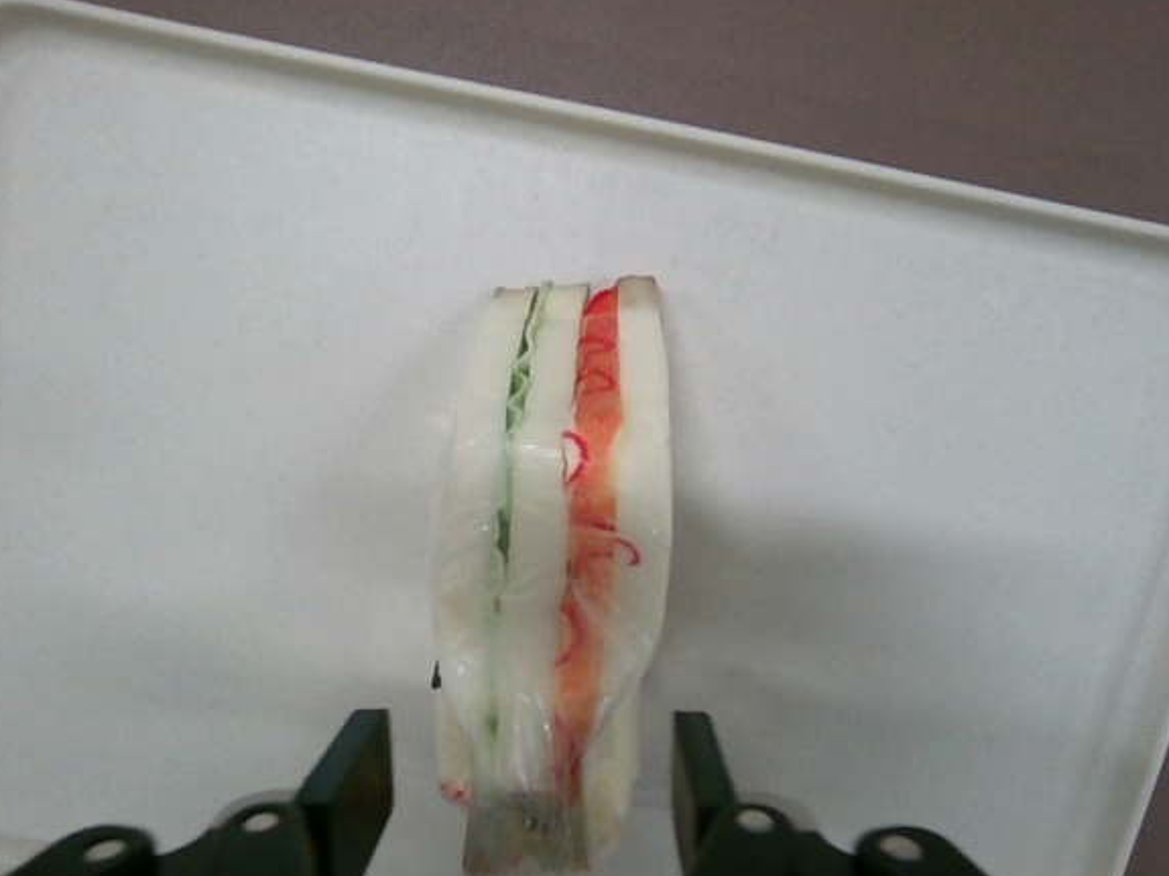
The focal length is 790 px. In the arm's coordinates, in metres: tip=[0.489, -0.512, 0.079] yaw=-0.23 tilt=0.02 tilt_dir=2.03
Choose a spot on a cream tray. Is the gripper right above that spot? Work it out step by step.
Cream tray: at (181, 401)
Spot straight below the gripper: (534, 744)
Error right in the image ≈ -0.108 m
Error up in the image ≈ 0.070 m
Image right, in the arm's axes = (cos(yaw), sin(yaw)) = (cos(-0.23), sin(-0.23)) = (0.974, -0.228)
Image up, in the arm's axes = (-sin(yaw), cos(yaw)) = (0.228, 0.974)
Move = error right * image right + error up * image up = -0.108 * (0.974, -0.228) + 0.070 * (0.228, 0.974) = (-0.089, 0.093) m
Goal = tip + move = (0.489, -0.512) + (-0.089, 0.093) = (0.400, -0.419) m
Length of the move = sqrt((-0.089)^2 + 0.093^2) = 0.129 m
Lined up (within 0.02 m)? 0.129 >= 0.02, so no
